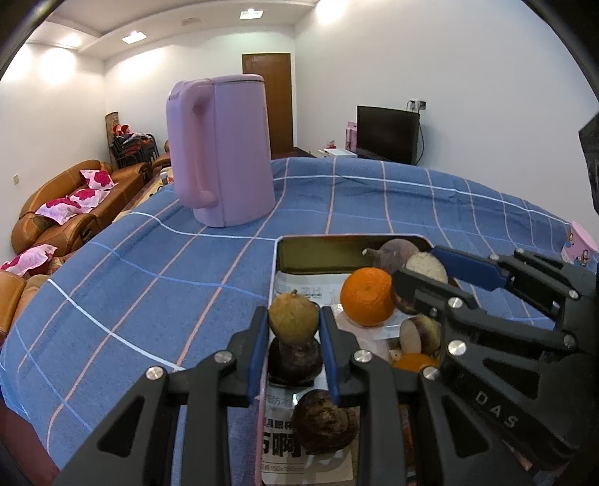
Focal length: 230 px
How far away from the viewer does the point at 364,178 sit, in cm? about 36.9 cm
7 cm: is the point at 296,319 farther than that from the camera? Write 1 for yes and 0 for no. 1
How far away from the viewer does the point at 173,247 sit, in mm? about 277 mm
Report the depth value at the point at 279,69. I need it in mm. about 3149 mm
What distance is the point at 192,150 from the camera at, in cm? about 21.4 cm
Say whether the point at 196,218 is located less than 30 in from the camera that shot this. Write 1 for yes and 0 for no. 1
